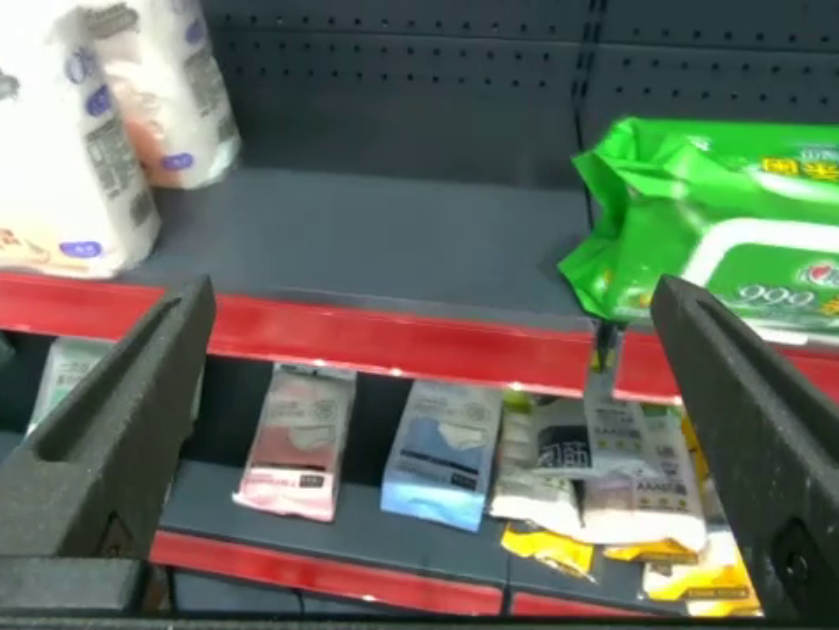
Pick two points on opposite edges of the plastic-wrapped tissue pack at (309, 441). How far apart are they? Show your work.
True size ~ 11.3 cm
Endpoints: (257, 431), (343, 448)
Size in the image = sqrt((343 - 257)**2 + (448 - 431)**2) = 88 px
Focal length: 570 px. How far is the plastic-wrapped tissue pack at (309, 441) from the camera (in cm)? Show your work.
Distance from the camera = focal length * true size / size in the image = 570 * 11.3 / 88 = 73.2 cm
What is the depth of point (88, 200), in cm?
32.8
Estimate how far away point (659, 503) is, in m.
0.587
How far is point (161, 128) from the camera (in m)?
0.393
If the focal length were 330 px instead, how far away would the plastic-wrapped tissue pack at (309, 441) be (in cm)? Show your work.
Distance from the camera = focal length * true size / size in the image = 330 * 11.3 / 88 = 42.4 cm
